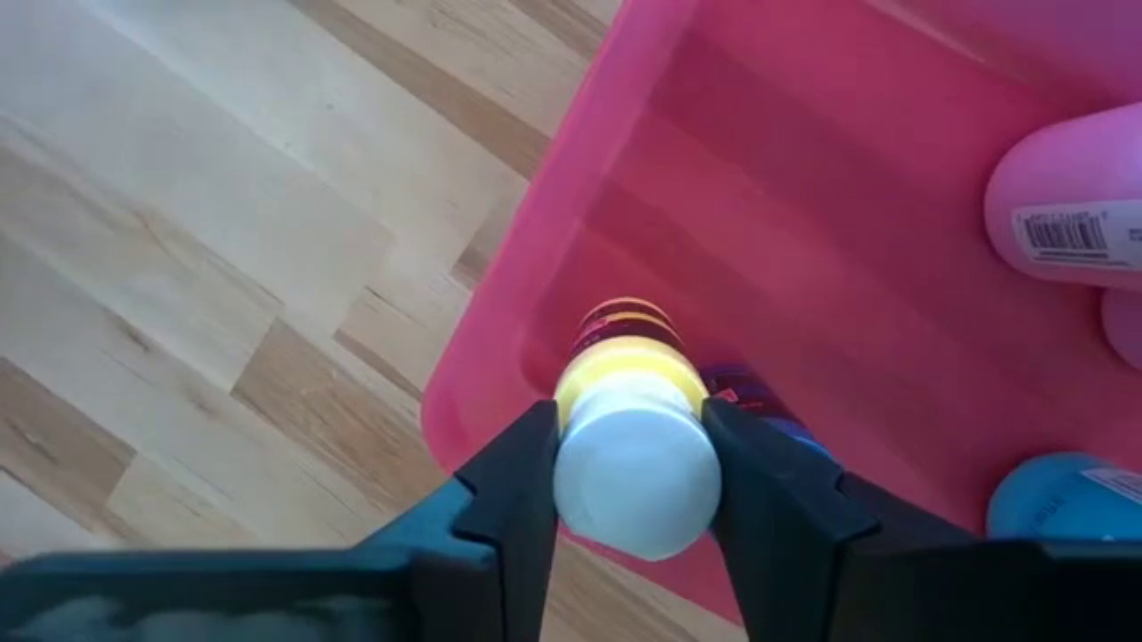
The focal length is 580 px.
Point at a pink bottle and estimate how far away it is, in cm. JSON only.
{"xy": [1064, 189], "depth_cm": 15.0}
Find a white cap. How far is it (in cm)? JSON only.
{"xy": [636, 460], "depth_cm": 8.9}
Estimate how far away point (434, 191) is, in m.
0.204
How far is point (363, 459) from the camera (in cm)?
22.2
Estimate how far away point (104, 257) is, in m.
0.217
